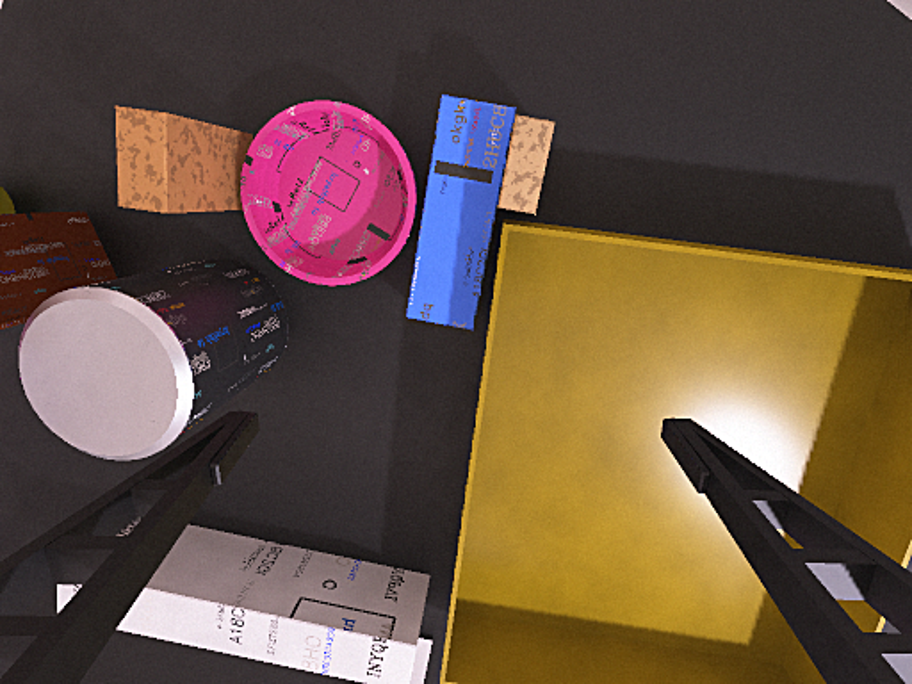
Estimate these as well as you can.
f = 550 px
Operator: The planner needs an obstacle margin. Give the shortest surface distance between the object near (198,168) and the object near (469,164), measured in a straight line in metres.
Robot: about 0.099 m
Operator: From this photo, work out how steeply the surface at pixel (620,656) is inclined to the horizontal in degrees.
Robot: about 90°
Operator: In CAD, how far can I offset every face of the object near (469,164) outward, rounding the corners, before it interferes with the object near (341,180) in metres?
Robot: about 0.005 m
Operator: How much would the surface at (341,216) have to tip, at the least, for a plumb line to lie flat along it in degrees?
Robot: about 90°
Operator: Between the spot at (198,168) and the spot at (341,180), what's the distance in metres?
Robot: about 0.073 m
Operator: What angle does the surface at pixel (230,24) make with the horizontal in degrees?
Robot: about 0°
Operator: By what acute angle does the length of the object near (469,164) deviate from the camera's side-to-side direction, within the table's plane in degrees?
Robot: about 80°
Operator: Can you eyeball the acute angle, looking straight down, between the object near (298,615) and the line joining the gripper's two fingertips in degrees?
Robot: about 10°
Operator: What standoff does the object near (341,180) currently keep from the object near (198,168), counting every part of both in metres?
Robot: about 0.006 m
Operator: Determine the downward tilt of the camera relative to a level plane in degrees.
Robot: about 75°
